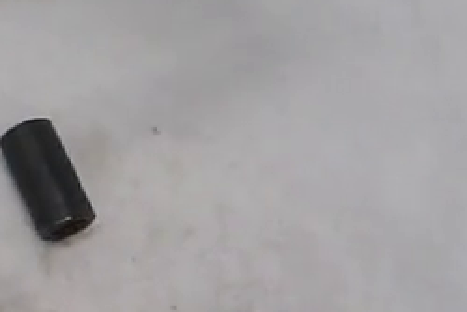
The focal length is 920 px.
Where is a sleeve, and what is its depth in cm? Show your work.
Pixel: (47, 178)
Edge pixels: (19, 123), (72, 236)
Size in the image = √((72 - 19)² + (236 - 123)²) = 125 px
Physical size ≈ 3.8 cm
Depth = focal length × physical size / size in the image = 920 × 3.8 / 125 = 28.0 cm
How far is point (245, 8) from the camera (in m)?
0.374
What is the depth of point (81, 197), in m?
0.274
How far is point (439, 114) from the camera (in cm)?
39.0
